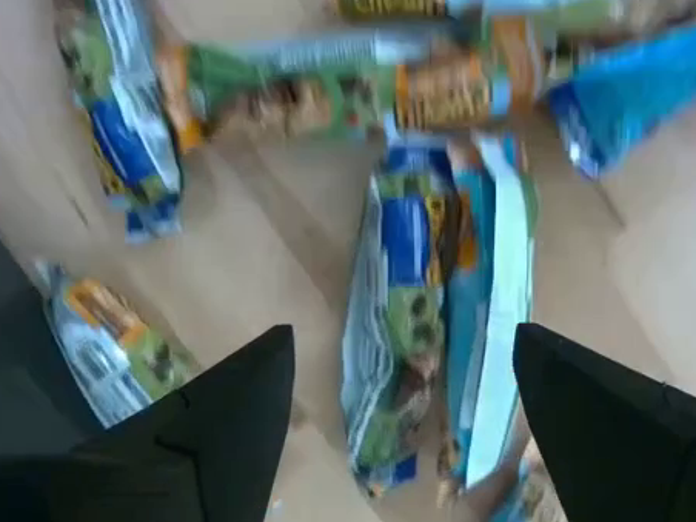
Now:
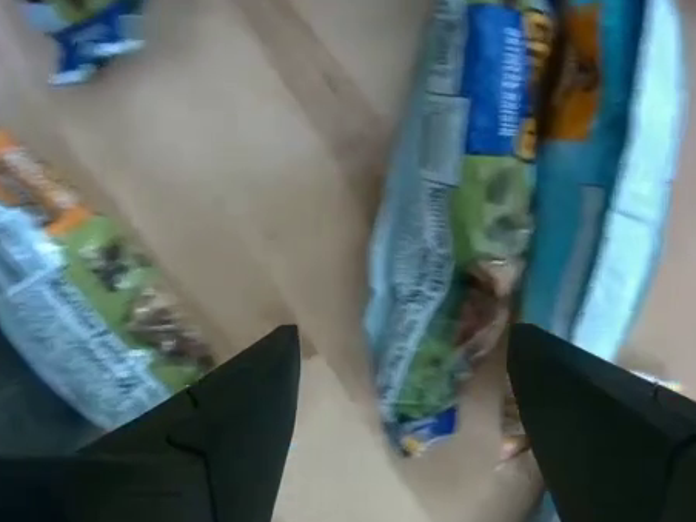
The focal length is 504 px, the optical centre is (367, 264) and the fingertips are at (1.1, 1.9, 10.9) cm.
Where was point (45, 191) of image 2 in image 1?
[117, 316]
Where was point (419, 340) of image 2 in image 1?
[373, 410]
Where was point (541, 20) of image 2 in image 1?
[437, 200]
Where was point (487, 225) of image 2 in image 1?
[411, 330]
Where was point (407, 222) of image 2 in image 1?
[364, 327]
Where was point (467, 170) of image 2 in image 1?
[395, 296]
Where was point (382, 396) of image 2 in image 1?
[351, 452]
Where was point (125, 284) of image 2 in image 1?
[170, 376]
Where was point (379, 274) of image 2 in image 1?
[348, 364]
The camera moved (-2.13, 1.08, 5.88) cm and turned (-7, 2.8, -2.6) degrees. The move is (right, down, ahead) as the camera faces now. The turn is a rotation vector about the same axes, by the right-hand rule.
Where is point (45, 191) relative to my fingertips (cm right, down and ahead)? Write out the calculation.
Same point in image 1: (117, 316)
Lens distortion: small
Without the rotation = (117, 316) rotated by (7, -2.8, 2.6) degrees = (86, 243)
Shift in y = 243 - 191 = 52 px
Pixels from centre = 243 - 264 = -21 px
Depth = (focal length × move down - pixels from centre × move ahead) / shift = (504 × 1.08 - (-21) × 5.88) / 52 = (544.32 - (-123.48)) / 52 = 667.8 / 52 = 12.8 cm
Right of the camera = (x - centre x) × depth / focal length = (45 - 367) × 12.8 / 504 = -8.2 cm
Down from the camera = (y - centre y) × depth / focal length = (191 - 264) × 12.8 / 504 = -1.9 cm
Offset = (right, down, depth) - fingertips = (-8.2, -1.9, 12.8) - (1.1, 1.9, 10.9) = (-9.3, -3.8, 1.9) cm
Between the fingers? no
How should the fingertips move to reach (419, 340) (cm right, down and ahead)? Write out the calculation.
Same point in image 1: (373, 410)
Lens distortion: small
Without the rotation = (373, 410) rotated by (7, -2.8, 2.6) degrees = (343, 345)
Shift in x = 343 - 419 = -76 px
Pixels from centre = 343 - 367 = -24 px
Depth = (focal length × move right - pixels from centre × move ahead) / shift = (504 × (-2.13) - (-24) × 5.88) / (-76) = (-1073.52 - (-141.12)) / (-76) = -932.4 / (-76) = 12.3 cm
Right of the camera = (x - centre x) × depth / focal length = (419 - 367) × 12.3 / 504 = 1.3 cm
Down from the camera = (y - centre y) × depth / focal length = (340 - 264) × 12.3 / 504 = 1.9 cm
Offset = (right, down, depth) - fingertips = (1.3, 1.9, 12.3) - (1.1, 1.9, 10.9) = (0.2, 0.0, 1.4) cm
Between the fingers? maybe
